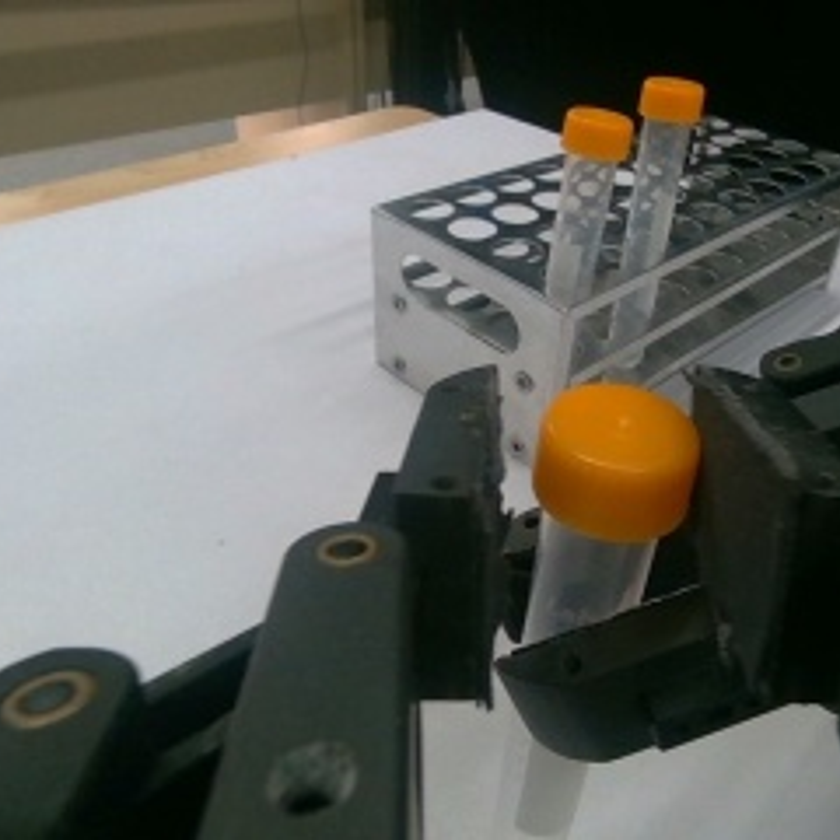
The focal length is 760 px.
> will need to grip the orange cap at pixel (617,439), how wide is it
0.8 in.
